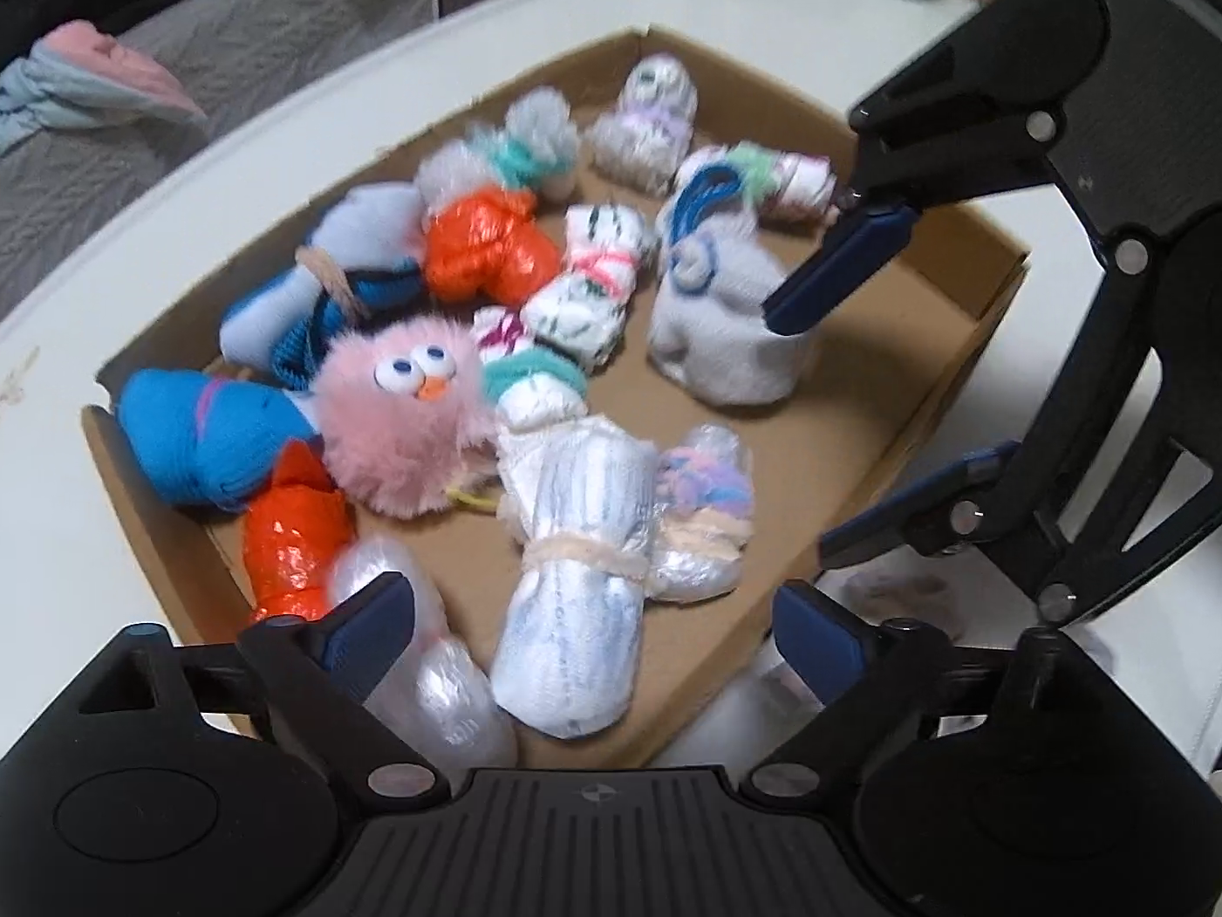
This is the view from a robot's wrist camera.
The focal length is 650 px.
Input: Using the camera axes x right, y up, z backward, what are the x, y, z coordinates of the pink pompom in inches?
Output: (-2.4, -0.1, -7.5)
